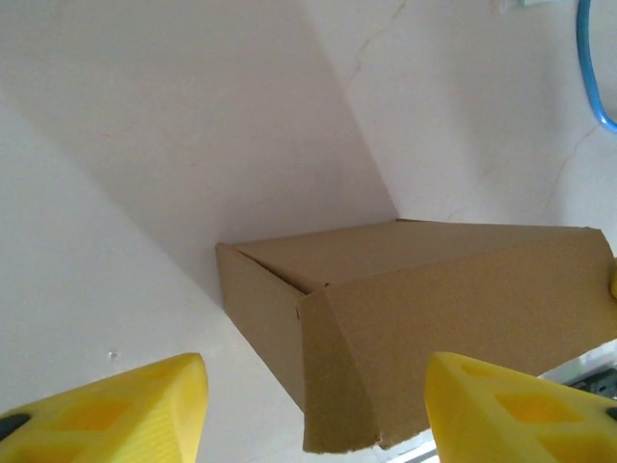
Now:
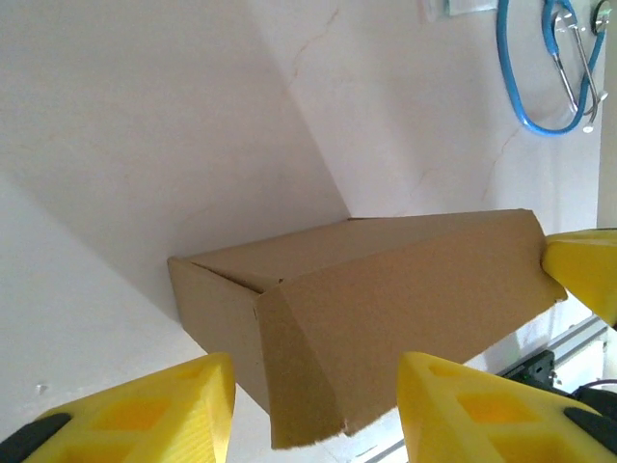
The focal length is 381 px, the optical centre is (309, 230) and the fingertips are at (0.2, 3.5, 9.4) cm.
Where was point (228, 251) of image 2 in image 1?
[275, 242]
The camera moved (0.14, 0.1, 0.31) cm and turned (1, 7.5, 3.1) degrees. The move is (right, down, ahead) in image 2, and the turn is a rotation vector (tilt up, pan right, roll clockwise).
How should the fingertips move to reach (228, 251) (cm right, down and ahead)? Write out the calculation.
Match in image 1: (275, 242)
Lens distortion: small
With the camera's turn undone = (275, 242) rotated by (-1, -7.5, -3.1) degrees = (225, 252)
Parallax in x = 225 - 228 = -3 px, too small to triangulate
Depth by eye ≈ 23.9 cm
Right of the camera = (x - centre x) × depth / focal length = (228 - 309) × 23.9 / 381 = -5.1 cm
Down from the camera = (y - centre y) × depth / focal length = (251 - 230) × 23.9 / 381 = 1.3 cm
Offset = (right, down, depth) - fingertips = (-5.1, 1.3, 23.9) - (0.2, 3.5, 9.4) = (-5.3, -2.2, 14.5) cm
Between the fingers? no
